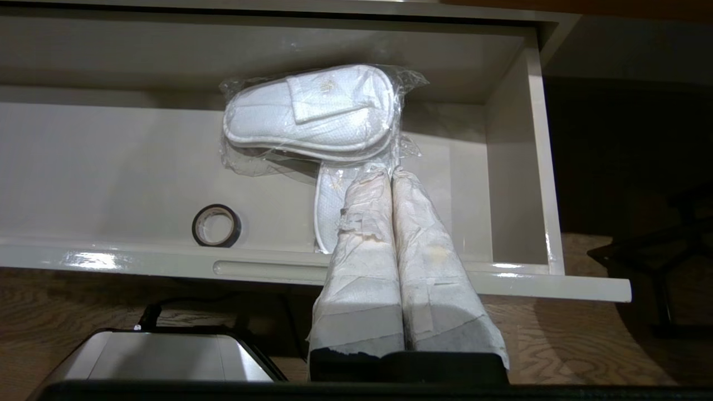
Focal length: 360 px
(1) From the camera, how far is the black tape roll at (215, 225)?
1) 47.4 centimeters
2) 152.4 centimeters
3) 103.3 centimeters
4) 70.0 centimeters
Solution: 1) 47.4 centimeters
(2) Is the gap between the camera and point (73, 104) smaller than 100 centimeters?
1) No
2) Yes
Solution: 2) Yes
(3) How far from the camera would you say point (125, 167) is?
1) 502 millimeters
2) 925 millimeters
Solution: 1) 502 millimeters
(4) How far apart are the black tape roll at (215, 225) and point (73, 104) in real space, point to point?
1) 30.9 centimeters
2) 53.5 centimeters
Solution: 1) 30.9 centimeters
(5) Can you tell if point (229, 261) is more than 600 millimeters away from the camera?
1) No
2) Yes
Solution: 1) No
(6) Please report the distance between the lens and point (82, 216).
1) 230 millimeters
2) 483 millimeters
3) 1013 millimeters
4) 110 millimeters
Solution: 2) 483 millimeters
